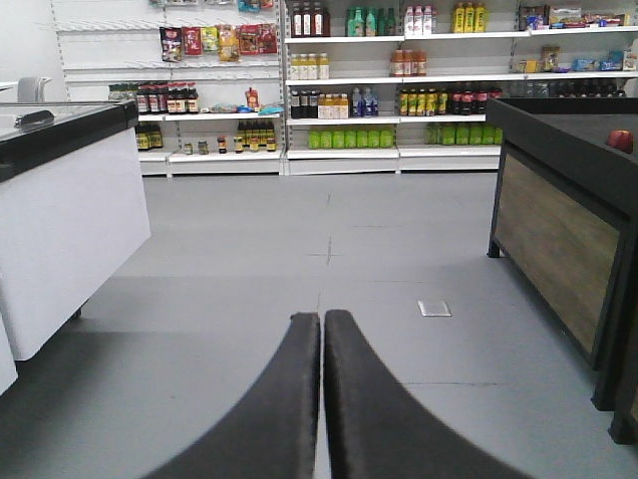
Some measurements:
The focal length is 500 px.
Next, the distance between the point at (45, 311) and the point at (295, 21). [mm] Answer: 3064
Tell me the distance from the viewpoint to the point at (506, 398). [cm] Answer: 154.4
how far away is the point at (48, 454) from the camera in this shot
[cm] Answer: 137.8
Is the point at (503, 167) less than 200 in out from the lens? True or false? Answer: true
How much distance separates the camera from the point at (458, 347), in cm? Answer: 178.4
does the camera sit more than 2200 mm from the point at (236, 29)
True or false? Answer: true
